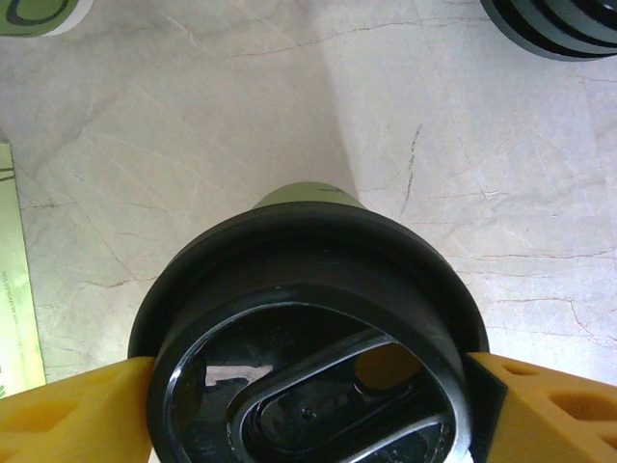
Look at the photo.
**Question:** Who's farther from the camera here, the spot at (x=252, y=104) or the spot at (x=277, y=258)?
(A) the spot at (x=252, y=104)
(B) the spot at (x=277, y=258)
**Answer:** A

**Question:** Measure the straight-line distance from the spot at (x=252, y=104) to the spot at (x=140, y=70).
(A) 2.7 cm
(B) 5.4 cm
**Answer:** B

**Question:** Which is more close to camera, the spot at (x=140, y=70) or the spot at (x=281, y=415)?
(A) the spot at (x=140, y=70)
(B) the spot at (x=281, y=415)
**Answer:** B

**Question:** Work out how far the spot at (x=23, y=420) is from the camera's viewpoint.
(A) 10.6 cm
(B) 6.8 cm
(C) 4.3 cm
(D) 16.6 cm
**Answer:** B

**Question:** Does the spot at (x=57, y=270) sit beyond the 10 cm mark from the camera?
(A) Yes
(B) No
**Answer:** A

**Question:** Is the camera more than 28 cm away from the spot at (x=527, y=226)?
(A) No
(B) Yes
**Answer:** A

